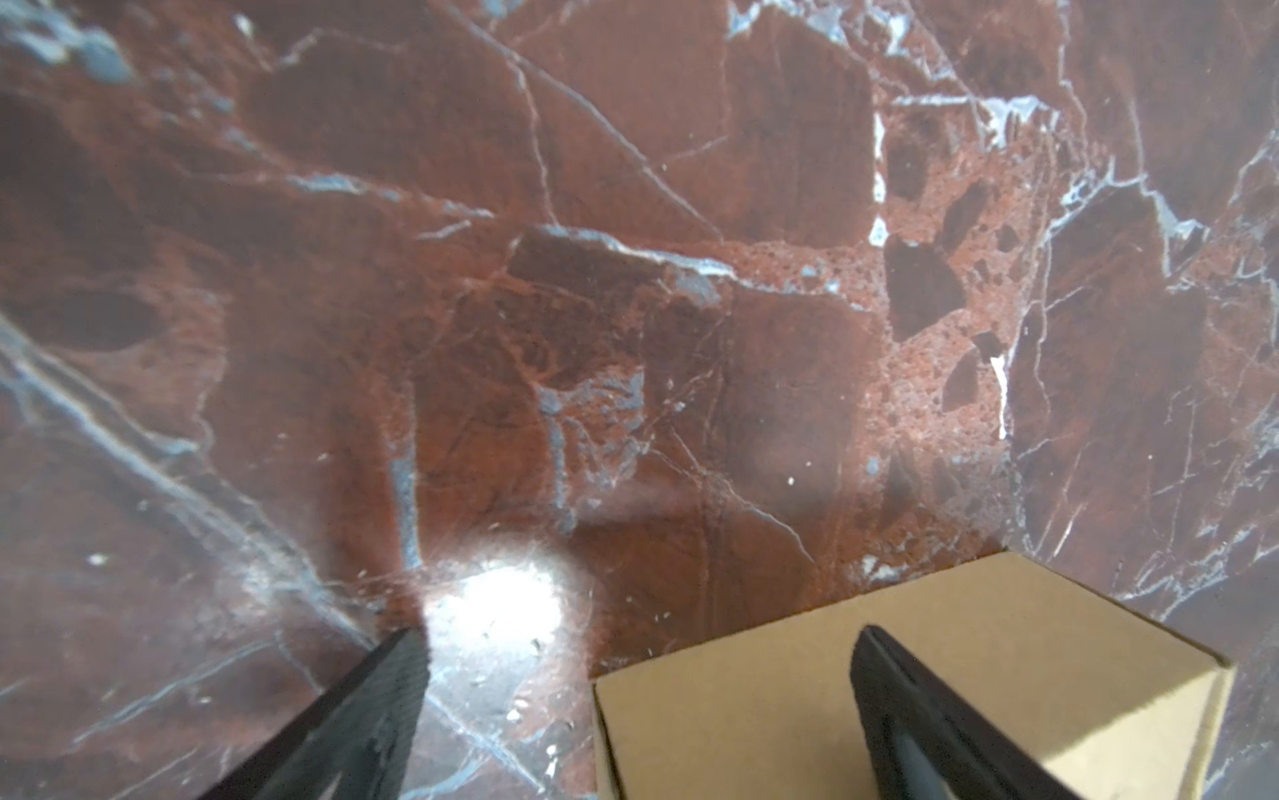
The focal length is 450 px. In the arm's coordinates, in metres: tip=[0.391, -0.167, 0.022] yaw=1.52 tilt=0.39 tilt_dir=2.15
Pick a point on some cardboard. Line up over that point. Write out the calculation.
Cardboard: at (730, 718)
Spot straight below the gripper: (611, 603)
Gap right in the image ≈ 0.021 m
Gap up in the image ≈ -0.018 m
Image right, in the arm's axes = (cos(yaw), sin(yaw)) = (cos(1.52), sin(1.52)) = (0.051, 0.999)
Image up, in the arm's axes = (-sin(yaw), cos(yaw)) = (-0.999, 0.051)
Move = gap right × image right + gap up × image up = 0.021 × (0.051, 0.999) + (-0.018) × (-0.999, 0.051) = (0.019, 0.020) m
New position = tip + move = (0.391, -0.167) + (0.019, 0.020) = (0.410, -0.147) m
Distance to move = √(0.019² + 0.020²) = 0.028 m
Lined up before the move (within 0.02 m)? 0.028 ≥ 0.02, so no
